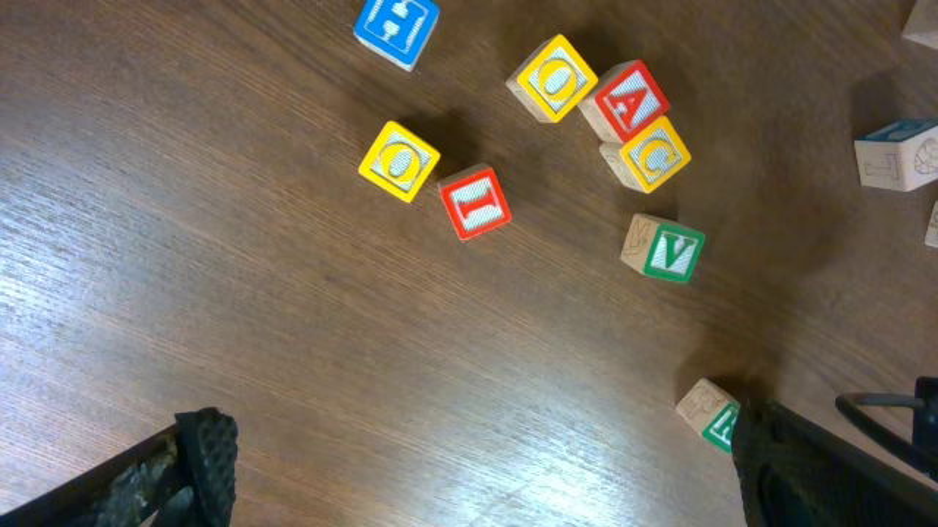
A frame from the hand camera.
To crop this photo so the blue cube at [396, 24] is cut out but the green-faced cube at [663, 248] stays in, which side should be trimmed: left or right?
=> left
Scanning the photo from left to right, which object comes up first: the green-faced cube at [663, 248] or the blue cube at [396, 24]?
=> the blue cube
